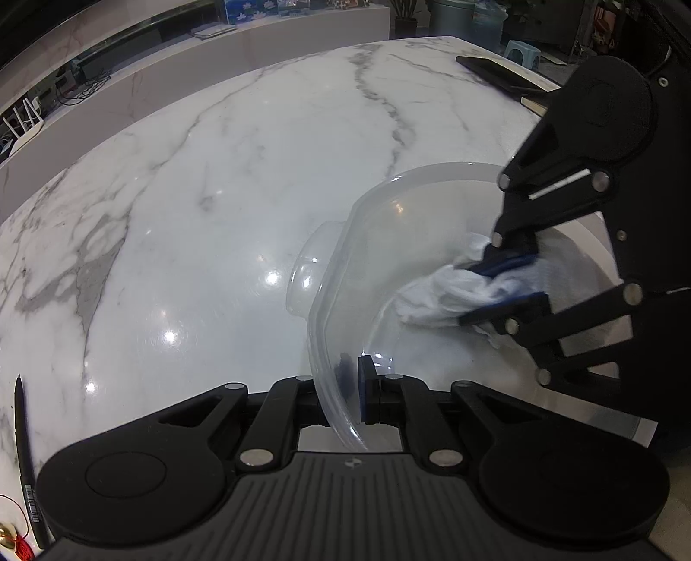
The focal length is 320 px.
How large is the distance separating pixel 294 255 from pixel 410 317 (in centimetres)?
8.5

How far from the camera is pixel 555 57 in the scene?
5.595 feet

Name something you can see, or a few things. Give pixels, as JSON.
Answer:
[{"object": "bowl", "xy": [388, 225]}, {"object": "pen", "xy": [26, 465]}]

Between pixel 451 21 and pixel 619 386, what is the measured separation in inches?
74.66

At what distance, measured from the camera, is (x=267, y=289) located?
193mm

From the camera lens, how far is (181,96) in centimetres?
99.2

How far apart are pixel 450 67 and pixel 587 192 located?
446mm

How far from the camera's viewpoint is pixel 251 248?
0.687 feet

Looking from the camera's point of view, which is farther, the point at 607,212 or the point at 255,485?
the point at 607,212

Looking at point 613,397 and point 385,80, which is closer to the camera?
point 613,397

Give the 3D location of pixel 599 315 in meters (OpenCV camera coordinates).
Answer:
(0.082, 0.009, 0.083)

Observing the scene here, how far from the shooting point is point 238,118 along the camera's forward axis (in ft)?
1.009

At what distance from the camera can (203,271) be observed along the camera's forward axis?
0.656 feet

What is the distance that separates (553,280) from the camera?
120mm

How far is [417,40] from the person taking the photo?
487mm

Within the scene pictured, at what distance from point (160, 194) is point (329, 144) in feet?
0.526

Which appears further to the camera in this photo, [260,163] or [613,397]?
[260,163]

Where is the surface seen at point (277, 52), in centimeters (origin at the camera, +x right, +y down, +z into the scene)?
(-31.6, -100.0, 107.9)
